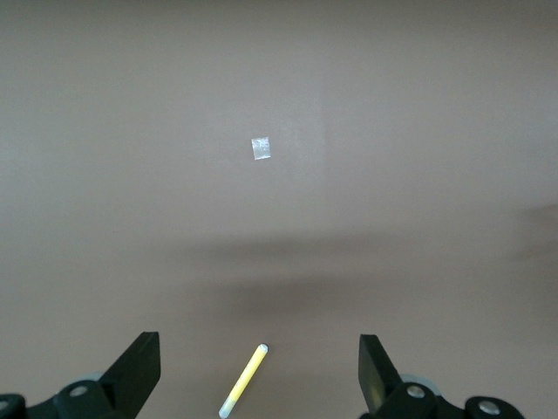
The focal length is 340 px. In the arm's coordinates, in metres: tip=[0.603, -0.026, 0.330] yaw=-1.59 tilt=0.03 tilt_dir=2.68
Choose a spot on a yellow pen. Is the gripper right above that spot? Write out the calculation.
Yellow pen: pixel (243, 381)
Where the gripper would land: (278, 228)
Gap right in the picture ≈ -0.057 m
Gap up in the picture ≈ -0.235 m
Picture right, in the arm's axes = (cos(yaw), sin(yaw)) = (cos(-1.59), sin(-1.59)) = (-0.019, -1.000)
Picture up, in the arm's axes = (-sin(yaw), cos(yaw)) = (1.000, -0.019)
Move = gap right × picture right + gap up × picture up = -0.057 × (-0.019, -1.000) + (-0.235) × (1.000, -0.019) = (-0.234, 0.061) m
Target = tip + move = (0.603, -0.026) + (-0.234, 0.061) = (0.369, 0.035) m
Distance to move = √((-0.234)² + 0.061²) = 0.242 m
Lined up (within 0.02 m)? 0.242 ≥ 0.02, so no
